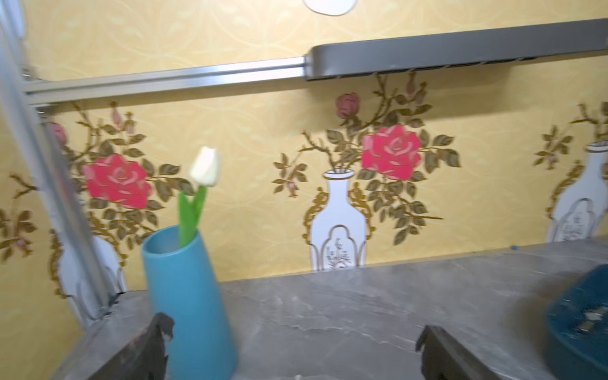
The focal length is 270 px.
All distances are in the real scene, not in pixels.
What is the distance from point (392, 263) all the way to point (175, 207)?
0.48 m

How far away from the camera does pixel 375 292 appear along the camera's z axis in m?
0.52

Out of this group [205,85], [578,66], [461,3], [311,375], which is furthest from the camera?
[578,66]

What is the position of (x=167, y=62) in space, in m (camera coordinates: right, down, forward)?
(-0.239, -0.209, 0.451)

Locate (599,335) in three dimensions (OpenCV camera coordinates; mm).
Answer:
(437, 203, 420)

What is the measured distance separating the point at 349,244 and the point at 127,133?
1.633 ft

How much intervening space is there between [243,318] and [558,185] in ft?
2.34

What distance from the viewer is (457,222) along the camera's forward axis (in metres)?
0.61

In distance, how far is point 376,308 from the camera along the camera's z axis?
0.49m

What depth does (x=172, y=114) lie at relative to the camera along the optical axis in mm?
479

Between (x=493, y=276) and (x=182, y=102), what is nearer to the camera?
(x=182, y=102)

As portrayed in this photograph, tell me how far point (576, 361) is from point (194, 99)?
0.65 m

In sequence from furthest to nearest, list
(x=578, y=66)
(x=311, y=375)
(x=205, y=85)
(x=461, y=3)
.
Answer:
1. (x=578, y=66)
2. (x=461, y=3)
3. (x=205, y=85)
4. (x=311, y=375)

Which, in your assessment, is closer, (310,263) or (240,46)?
(240,46)

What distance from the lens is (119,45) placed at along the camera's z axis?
435 millimetres

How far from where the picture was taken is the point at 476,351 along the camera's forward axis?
40.4 centimetres

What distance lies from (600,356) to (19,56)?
0.97 metres

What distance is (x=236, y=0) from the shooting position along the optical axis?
0.44 meters

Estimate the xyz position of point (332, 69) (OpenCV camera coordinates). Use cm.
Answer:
(3.5, -14.4, 34.1)

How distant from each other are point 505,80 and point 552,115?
0.428 feet

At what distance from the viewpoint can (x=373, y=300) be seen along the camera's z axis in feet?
1.66

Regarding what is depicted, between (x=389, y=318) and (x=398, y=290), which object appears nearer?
(x=389, y=318)

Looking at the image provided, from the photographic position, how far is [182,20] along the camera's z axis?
1.427ft
